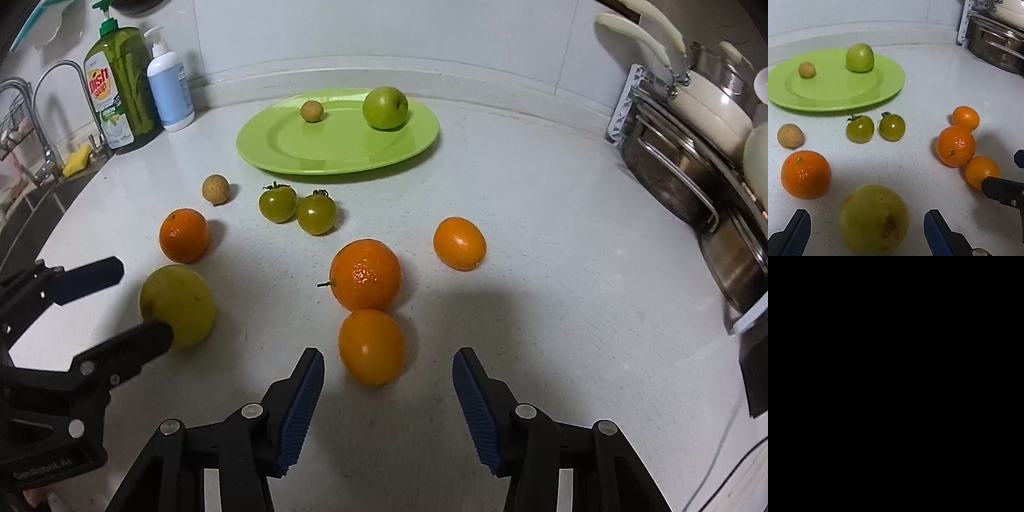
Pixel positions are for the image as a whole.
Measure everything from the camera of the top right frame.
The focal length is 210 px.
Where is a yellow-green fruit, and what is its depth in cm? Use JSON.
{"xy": [874, 220], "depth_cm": 11.7}
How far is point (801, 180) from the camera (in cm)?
15.5
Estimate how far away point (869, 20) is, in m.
0.413
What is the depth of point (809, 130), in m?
0.235
